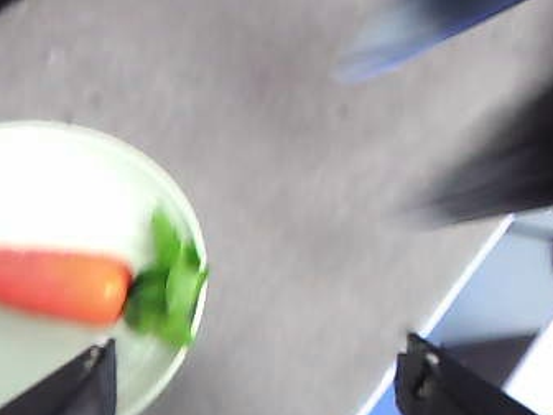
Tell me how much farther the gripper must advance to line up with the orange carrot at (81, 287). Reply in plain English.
The forward offset of the orange carrot at (81, 287) from the gripper's fingertips along the gripper's pointing direction is 22.9cm.

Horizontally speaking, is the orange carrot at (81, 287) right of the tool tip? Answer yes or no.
No.

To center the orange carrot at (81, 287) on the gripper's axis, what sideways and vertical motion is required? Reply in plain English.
The alignment correction needed for the orange carrot at (81, 287) in the tool frame is 9.2cm left and 9.9cm down.

